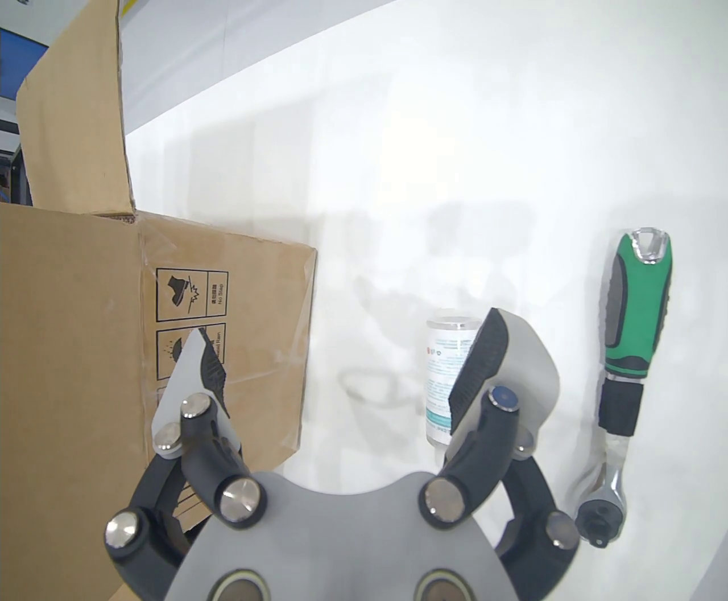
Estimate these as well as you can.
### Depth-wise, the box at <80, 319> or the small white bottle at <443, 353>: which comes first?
the box

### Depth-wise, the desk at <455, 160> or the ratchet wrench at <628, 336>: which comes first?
the ratchet wrench

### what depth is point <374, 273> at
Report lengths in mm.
257 millimeters

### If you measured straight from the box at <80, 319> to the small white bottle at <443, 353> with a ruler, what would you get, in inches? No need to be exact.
8 inches

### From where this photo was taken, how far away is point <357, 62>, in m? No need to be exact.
0.24 meters

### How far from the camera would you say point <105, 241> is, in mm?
125 millimeters

